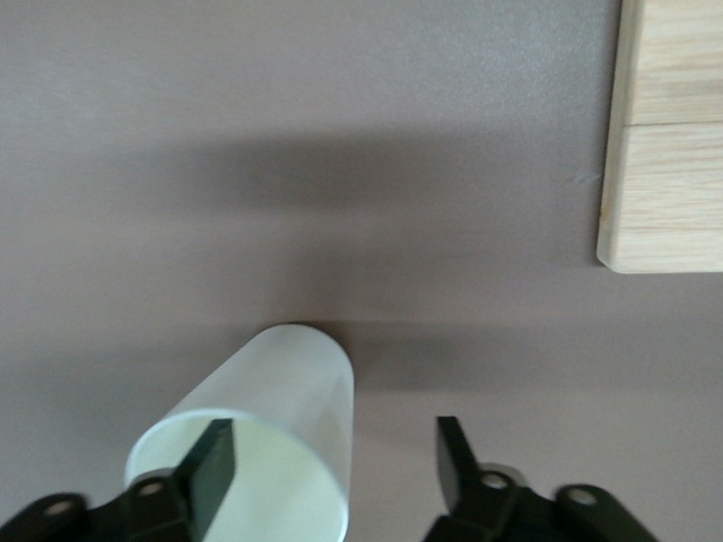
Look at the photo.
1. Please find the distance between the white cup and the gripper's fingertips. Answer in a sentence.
That's about 2.7 centimetres.
